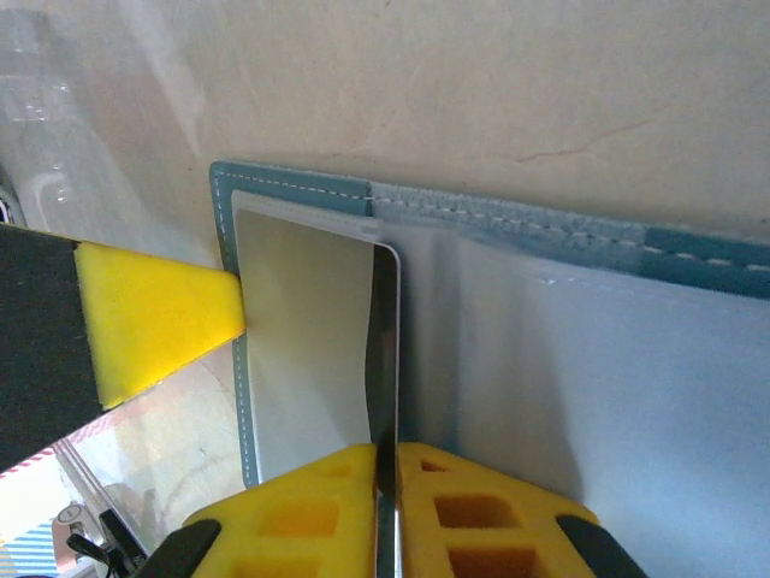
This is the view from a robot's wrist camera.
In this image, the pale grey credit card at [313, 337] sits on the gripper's left.
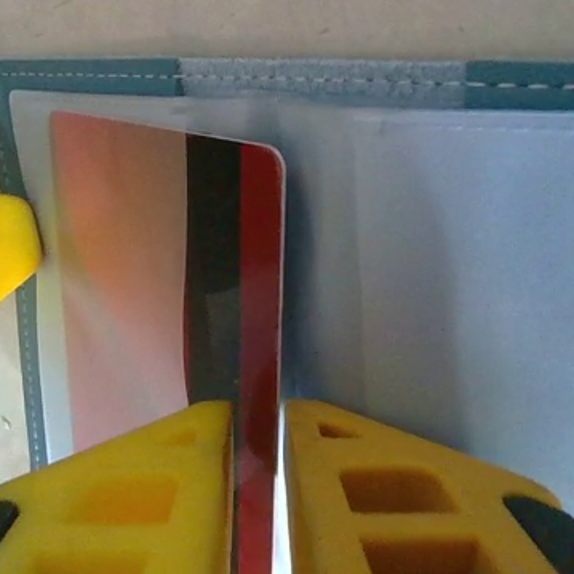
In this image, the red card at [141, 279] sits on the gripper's left.
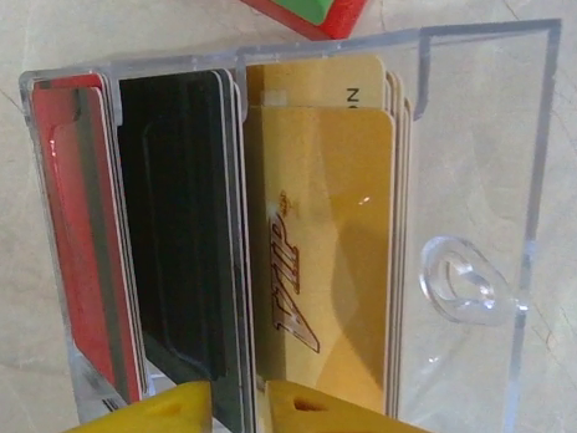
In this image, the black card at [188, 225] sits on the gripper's left.
